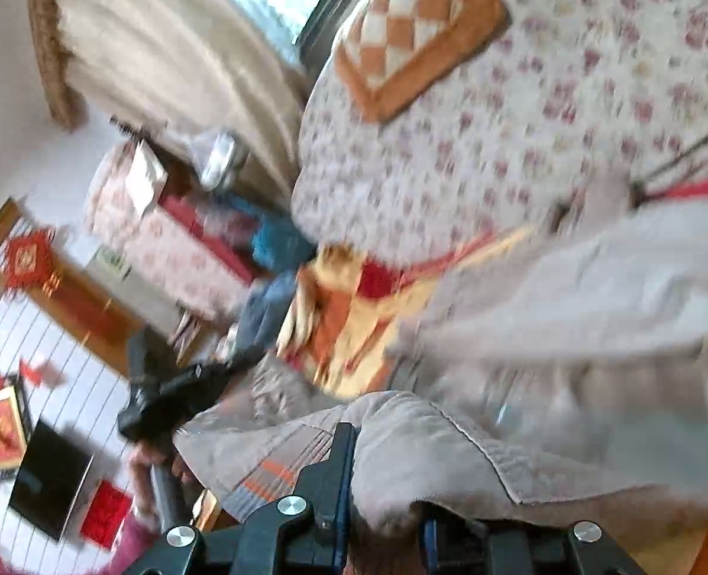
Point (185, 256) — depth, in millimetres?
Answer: The camera sees point (185, 256) at a depth of 1718 mm.
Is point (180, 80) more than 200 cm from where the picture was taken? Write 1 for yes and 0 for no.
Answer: 0
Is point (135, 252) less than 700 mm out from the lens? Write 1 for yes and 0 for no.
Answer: 0
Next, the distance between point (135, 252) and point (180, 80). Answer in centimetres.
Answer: The direct distance between point (135, 252) and point (180, 80) works out to 99.9 cm.
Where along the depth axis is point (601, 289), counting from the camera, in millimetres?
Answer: The z-distance from the camera to point (601, 289) is 253 mm.
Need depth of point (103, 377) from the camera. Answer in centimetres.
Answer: The z-distance from the camera to point (103, 377) is 177.6 cm.
